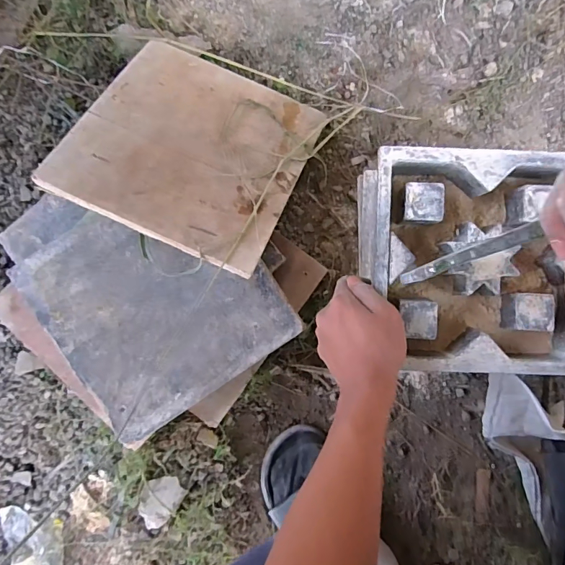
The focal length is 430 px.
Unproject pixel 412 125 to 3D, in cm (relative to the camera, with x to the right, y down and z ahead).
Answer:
(17.3, -20.9, 55.2)

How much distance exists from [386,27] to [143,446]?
0.629m

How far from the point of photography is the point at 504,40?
21.29 inches

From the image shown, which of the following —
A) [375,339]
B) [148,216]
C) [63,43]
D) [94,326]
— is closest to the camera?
[375,339]

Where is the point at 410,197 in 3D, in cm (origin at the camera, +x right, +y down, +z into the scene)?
(13.2, -8.8, 42.7)

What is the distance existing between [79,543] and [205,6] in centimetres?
72.3

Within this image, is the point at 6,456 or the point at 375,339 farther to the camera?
the point at 6,456

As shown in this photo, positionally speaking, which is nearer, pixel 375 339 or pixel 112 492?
pixel 375 339

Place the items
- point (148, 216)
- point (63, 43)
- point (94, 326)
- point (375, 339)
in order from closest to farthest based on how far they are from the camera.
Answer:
point (375, 339) → point (148, 216) → point (94, 326) → point (63, 43)

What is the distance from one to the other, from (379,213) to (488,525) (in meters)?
0.444

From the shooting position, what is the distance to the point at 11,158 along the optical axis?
584mm

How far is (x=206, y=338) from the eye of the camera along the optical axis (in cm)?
50.3

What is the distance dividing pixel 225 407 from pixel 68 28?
52.1 cm

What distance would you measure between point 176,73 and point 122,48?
0.285 feet

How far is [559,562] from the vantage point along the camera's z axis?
21.14 inches

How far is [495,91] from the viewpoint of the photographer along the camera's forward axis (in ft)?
1.779

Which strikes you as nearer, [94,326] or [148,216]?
[148,216]

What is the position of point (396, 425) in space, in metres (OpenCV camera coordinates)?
(0.156, 0.193, 0.574)

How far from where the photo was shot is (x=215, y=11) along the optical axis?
56.4cm

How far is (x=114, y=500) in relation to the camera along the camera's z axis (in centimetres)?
57.4

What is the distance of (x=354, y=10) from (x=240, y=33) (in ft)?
0.508

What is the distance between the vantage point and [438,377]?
0.568m

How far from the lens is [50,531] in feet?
1.920
